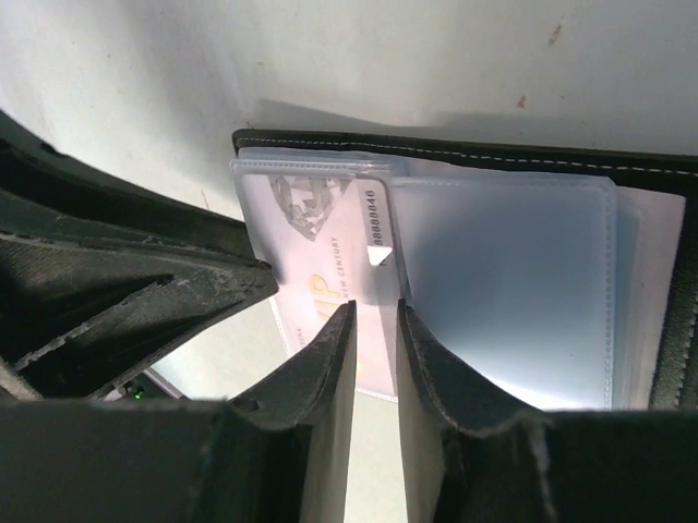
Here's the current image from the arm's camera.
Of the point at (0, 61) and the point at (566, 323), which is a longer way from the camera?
the point at (0, 61)
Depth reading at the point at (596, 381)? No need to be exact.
about 5 inches
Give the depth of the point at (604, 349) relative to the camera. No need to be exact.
about 4 inches
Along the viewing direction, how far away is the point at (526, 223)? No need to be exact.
about 4 inches
